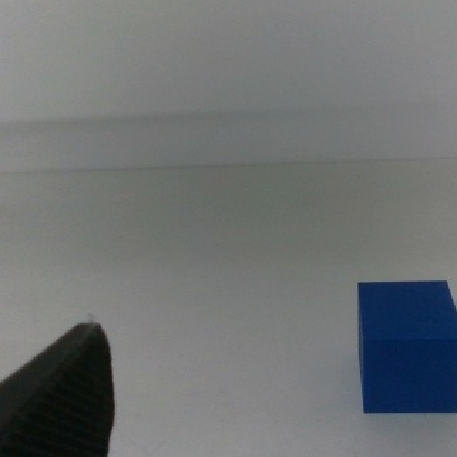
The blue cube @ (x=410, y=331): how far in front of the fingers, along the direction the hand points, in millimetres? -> 180 mm
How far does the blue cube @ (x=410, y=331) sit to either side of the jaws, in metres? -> 0.061 m right
